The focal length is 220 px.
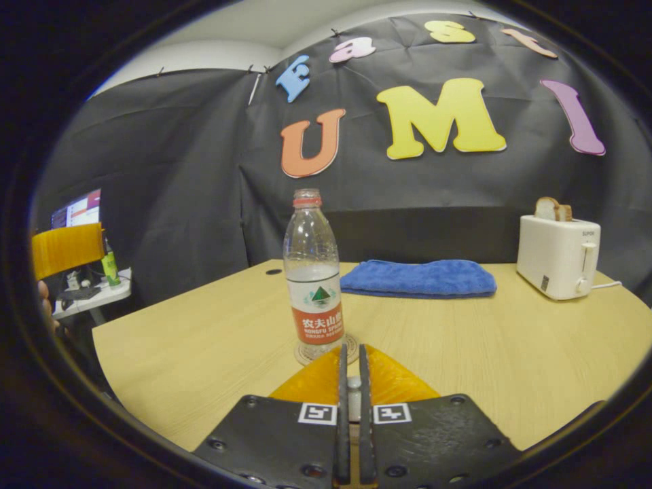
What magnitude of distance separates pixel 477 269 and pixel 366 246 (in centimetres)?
42.0

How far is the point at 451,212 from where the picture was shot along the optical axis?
58.2 centimetres

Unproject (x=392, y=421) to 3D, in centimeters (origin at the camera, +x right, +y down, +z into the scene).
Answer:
(2.1, 6.8, 5.1)

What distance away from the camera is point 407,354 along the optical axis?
0.233 metres

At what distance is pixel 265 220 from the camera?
1.105 meters

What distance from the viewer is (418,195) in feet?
2.082

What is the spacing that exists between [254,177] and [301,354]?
1.024 metres

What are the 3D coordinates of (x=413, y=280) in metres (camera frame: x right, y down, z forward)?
(0.186, 0.085, 0.445)

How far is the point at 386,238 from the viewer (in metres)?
0.742

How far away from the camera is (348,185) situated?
78.4cm

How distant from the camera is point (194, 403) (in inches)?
6.10

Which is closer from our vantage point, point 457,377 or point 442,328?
point 457,377

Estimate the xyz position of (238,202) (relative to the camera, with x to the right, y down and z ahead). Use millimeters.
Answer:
(-471, -266, 1127)

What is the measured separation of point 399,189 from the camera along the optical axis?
0.672m

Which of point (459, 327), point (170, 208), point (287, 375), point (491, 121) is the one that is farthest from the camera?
point (170, 208)

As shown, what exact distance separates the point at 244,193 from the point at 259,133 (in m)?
0.376

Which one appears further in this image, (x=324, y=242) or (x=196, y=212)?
(x=196, y=212)

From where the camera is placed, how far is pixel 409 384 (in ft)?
0.255

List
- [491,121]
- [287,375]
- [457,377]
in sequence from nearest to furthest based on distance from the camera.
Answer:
[457,377], [287,375], [491,121]

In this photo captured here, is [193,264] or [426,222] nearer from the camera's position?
[426,222]

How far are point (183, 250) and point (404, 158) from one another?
1029mm

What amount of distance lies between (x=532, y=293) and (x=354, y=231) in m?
0.618

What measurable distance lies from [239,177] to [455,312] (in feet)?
3.905
